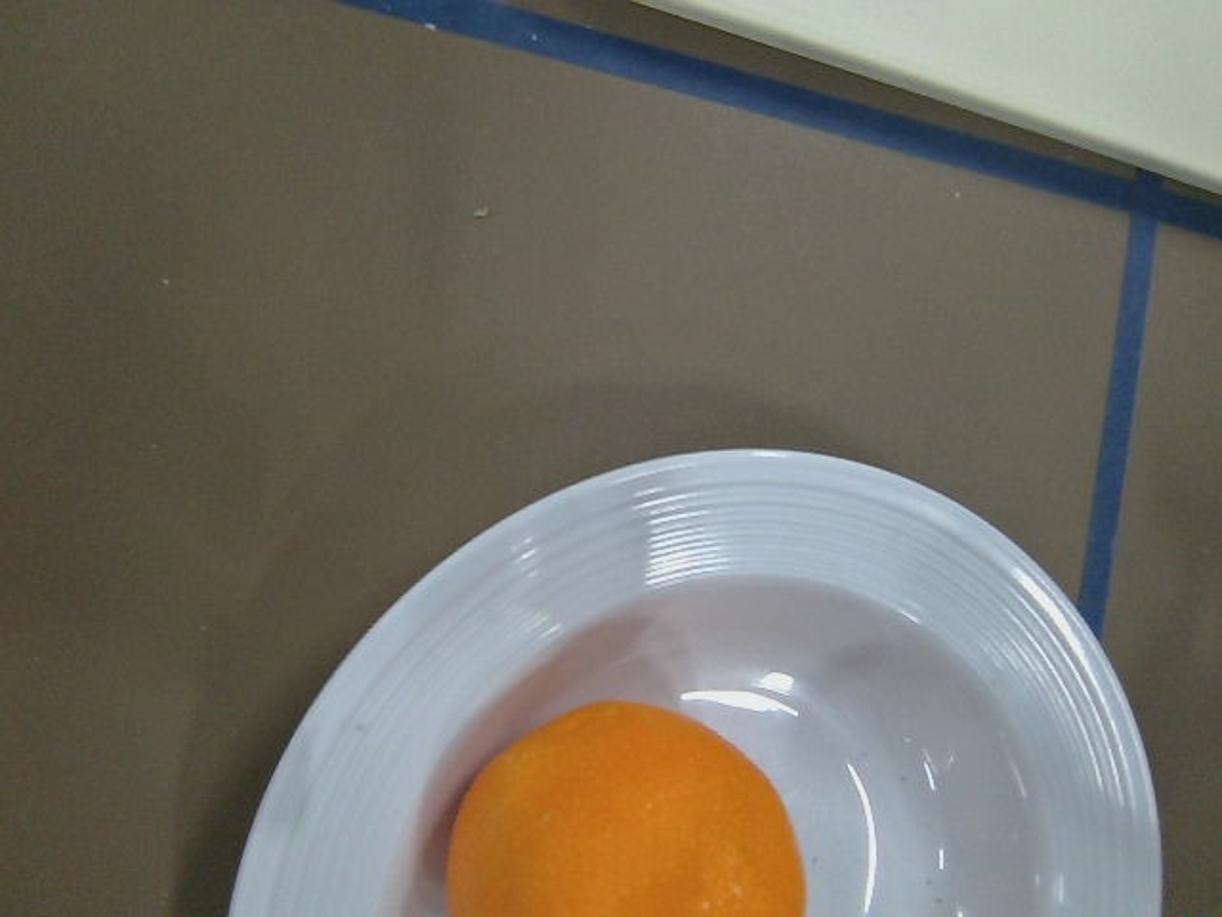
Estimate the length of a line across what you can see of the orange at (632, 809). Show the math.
True size ~ 7.0 cm
Opposite edges: (459, 809), (785, 809)
Size in the image = 785 - 459 = 326 px
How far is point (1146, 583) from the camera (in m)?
0.27
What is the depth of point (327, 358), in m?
0.21
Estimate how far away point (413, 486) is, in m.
0.21
